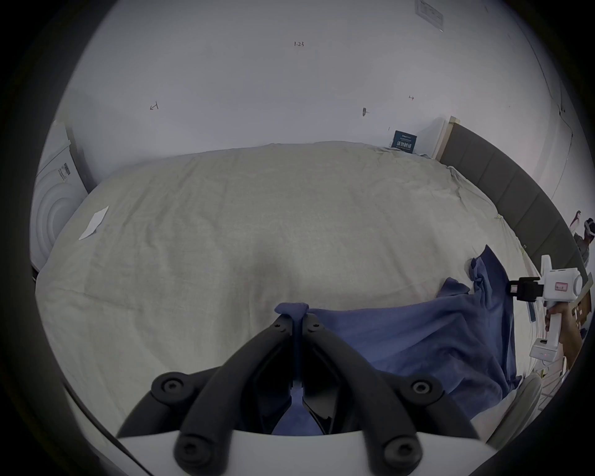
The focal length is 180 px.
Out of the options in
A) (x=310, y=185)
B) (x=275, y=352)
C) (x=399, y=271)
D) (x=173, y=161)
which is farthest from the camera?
(x=173, y=161)

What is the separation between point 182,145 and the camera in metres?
0.633

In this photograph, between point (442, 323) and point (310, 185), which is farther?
point (310, 185)

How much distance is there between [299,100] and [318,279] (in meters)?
0.733

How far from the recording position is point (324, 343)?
0.073m

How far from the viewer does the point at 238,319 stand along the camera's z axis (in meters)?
0.215

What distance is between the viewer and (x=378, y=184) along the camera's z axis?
1.596ft

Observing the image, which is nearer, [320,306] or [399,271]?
[320,306]

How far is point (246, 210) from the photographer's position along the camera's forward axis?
0.367 metres

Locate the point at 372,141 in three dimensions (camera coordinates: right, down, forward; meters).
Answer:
(0.392, -0.514, 0.783)

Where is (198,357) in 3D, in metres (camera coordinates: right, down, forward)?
(-0.131, 0.156, 0.172)

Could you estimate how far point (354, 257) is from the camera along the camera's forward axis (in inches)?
11.84

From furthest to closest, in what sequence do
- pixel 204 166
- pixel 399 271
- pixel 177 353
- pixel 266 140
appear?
pixel 266 140
pixel 204 166
pixel 399 271
pixel 177 353

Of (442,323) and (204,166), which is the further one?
(204,166)

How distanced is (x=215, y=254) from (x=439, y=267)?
0.449 m

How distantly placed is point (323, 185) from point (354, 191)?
85 mm

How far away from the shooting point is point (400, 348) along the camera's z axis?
0.173 m

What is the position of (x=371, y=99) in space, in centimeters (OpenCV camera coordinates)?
(34.6, -65.8, 61.4)

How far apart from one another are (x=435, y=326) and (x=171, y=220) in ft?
1.749

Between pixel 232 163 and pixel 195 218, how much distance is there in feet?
0.938

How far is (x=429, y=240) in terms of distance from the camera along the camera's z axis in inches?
13.48

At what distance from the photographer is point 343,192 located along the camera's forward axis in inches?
17.26

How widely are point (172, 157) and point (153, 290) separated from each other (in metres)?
0.674
